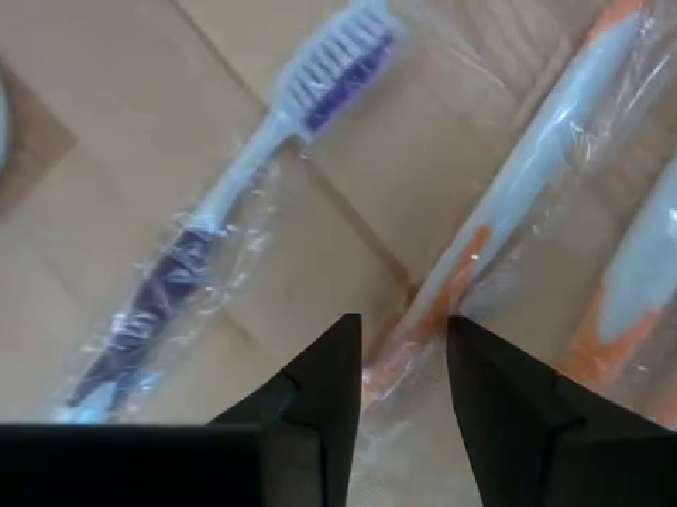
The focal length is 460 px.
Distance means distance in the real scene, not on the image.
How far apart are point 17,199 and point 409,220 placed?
105mm

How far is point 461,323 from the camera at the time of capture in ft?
0.324

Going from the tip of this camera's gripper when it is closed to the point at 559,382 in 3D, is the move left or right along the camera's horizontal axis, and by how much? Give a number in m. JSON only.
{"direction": "right", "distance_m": 0.018}

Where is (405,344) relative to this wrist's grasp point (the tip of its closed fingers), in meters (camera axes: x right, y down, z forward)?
(0.000, 0.004, 0.005)

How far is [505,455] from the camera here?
0.071 m

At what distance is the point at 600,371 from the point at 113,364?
0.128 m

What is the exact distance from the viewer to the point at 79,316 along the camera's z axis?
131mm

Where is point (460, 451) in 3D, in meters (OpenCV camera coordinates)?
(0.032, 0.052, 0.117)

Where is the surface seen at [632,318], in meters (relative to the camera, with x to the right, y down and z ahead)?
(0.068, 0.015, 0.102)

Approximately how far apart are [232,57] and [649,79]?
92mm

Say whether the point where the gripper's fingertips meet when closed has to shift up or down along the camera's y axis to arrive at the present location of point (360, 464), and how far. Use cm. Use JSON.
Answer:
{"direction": "down", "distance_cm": 3.8}

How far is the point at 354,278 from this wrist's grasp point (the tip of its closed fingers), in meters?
0.018

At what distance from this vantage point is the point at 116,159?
4.69 inches

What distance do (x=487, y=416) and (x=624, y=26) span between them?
8.3 cm

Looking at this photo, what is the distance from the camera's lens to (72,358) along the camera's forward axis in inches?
5.29

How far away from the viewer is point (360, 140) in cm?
10.6

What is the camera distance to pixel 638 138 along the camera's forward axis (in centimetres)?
9.4

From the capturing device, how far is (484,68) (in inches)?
3.85

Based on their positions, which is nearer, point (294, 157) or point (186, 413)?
point (294, 157)

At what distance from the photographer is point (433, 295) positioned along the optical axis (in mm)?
109

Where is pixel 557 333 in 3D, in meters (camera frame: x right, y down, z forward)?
(0.052, 0.019, 0.106)

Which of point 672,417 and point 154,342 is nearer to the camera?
point 672,417

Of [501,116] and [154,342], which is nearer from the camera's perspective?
[501,116]

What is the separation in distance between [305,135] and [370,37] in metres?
0.026
